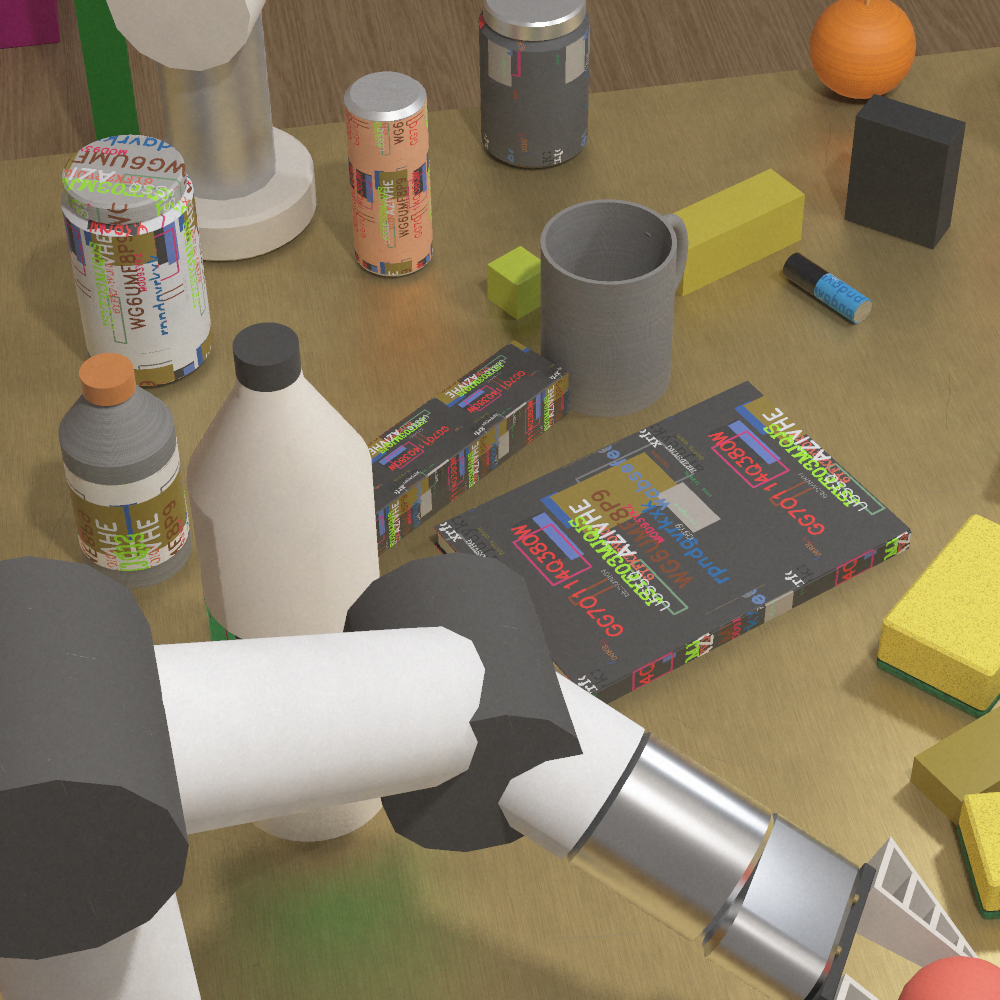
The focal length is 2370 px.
Quick one: depth of the block seen at x=739, y=227?
[1] 5 feet [2] 2 feet
1
What is the Euclidean distance between the block seen at x=739, y=227 and the box seen at x=462, y=437? Roughly is fine.
1 foot.
Which one is closer to the lens, the spot at pixel x=782, y=261 or the sponge seen at x=951, y=623, in this image?
[1] the sponge seen at x=951, y=623 [2] the spot at pixel x=782, y=261
1
Which one is farther, camera-wise: the spot at pixel x=353, y=70 or the box seen at x=462, y=437?
[1] the spot at pixel x=353, y=70 [2] the box seen at x=462, y=437
1
From where this photo was taken, how far away is the spot at pixel x=514, y=632?
[1] 1 foot [2] 3 feet [3] 2 feet
2
Need depth of the spot at pixel x=906, y=385 from the camera.
[1] 12 feet [2] 5 feet [3] 8 feet [4] 3 feet
2
depth of the spot at pixel x=781, y=612
[1] 8 feet [2] 3 feet [3] 14 feet [4] 4 feet
4
